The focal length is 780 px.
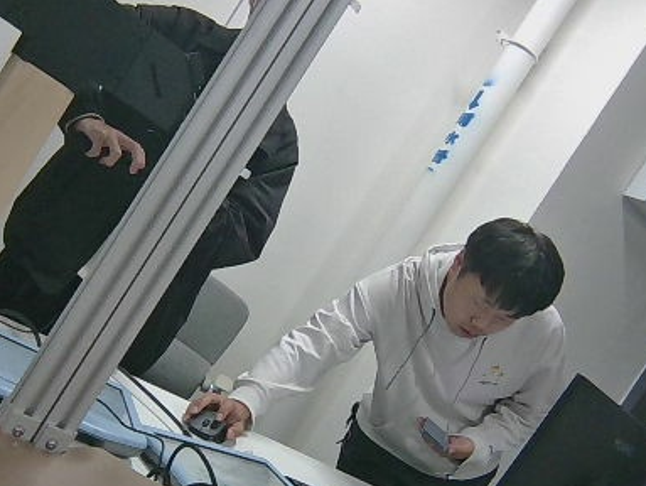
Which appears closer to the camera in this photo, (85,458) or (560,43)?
(85,458)

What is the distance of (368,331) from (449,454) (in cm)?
32.7

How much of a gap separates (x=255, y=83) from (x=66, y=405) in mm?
332

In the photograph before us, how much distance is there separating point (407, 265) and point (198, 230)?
3.579 feet

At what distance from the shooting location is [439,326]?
1.687 meters

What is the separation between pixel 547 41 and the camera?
9.271 feet

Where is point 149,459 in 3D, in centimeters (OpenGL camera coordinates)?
(-25.0, -31.1, -110.1)

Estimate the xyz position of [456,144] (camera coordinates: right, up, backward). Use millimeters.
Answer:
(470, 347, -2830)

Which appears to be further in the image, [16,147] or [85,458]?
[16,147]

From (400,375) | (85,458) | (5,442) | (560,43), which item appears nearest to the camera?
(5,442)

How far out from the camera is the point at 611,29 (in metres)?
2.729

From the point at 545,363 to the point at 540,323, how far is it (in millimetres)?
103

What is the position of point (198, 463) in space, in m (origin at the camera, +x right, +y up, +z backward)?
(-0.189, -0.334, -1.165)

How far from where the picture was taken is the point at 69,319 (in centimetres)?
68.0

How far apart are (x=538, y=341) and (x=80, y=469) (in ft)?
3.894

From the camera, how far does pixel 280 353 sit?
1.671m

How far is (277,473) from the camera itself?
1.322 metres

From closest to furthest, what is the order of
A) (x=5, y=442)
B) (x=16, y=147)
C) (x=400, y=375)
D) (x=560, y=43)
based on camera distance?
1. (x=5, y=442)
2. (x=16, y=147)
3. (x=400, y=375)
4. (x=560, y=43)

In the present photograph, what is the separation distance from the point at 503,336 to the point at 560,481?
0.530m

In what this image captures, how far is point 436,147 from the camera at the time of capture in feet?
9.822

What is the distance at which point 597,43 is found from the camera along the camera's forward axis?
2.743 metres

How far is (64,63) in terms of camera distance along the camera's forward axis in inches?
47.09

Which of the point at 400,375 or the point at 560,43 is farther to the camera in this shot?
the point at 560,43
